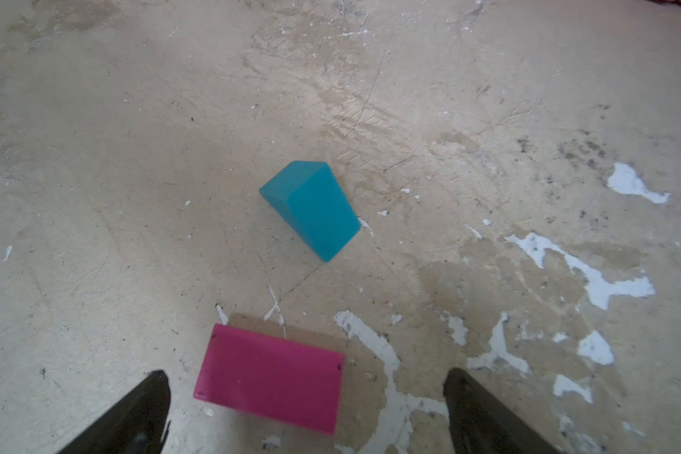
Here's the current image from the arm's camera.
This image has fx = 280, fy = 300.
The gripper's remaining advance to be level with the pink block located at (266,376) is 1.7 cm.
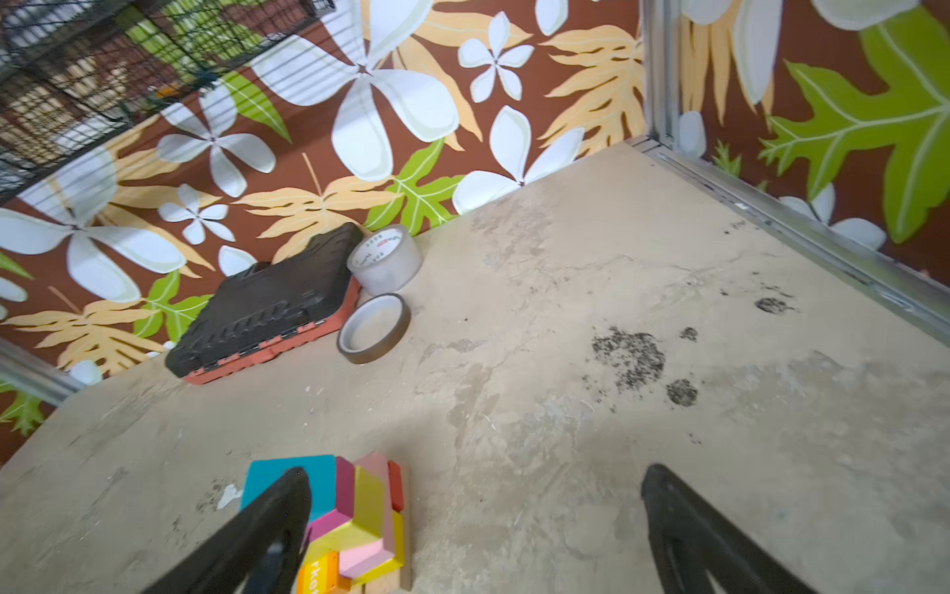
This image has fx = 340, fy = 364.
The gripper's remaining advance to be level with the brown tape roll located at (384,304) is 31.9 cm.
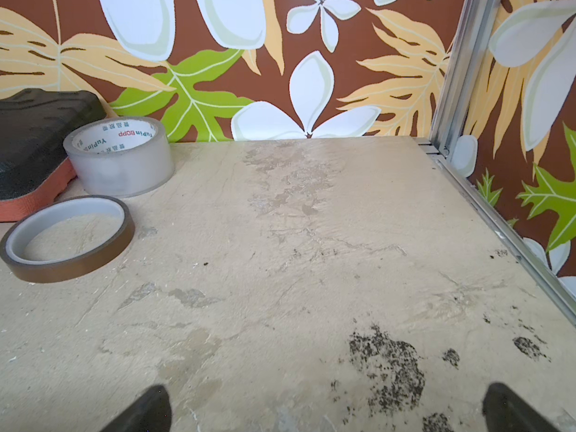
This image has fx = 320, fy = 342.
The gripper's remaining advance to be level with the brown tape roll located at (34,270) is 13.9 cm.
